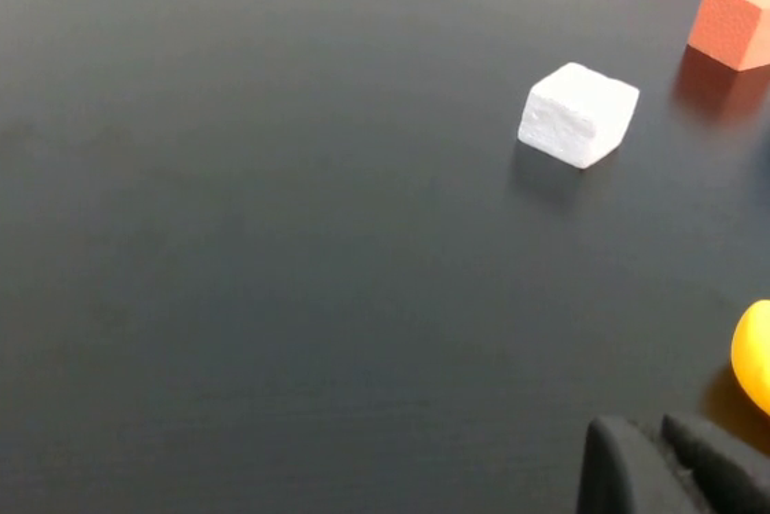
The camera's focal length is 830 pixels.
(1) The white foam cube near (x=578, y=113) — how wide is it in reality? (Unit: mm)
Solution: Somewhere near 48 mm.
